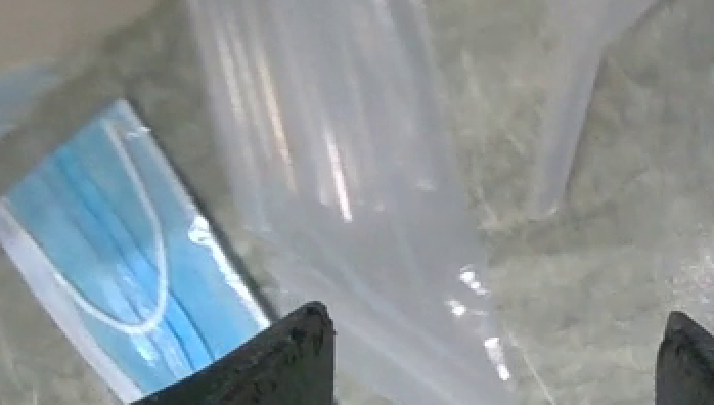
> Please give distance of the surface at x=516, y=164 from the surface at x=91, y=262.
6.4 inches
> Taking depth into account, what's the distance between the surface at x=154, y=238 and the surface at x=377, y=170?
3.5 inches
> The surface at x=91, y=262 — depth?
12.2 inches
